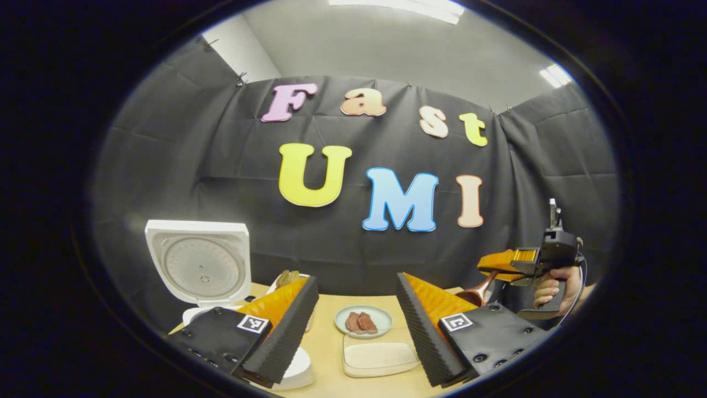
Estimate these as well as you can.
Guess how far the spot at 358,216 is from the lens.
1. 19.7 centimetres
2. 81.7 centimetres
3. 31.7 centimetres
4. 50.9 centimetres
2.

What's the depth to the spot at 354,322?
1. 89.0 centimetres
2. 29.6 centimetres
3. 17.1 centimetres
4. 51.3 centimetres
4.

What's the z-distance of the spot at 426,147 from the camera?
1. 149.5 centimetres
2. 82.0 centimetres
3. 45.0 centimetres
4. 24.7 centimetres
2.

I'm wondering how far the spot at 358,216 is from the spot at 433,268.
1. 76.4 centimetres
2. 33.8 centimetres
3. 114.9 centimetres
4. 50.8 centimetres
4.

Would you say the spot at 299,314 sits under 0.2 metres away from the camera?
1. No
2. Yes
2.

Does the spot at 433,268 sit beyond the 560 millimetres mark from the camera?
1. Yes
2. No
1.

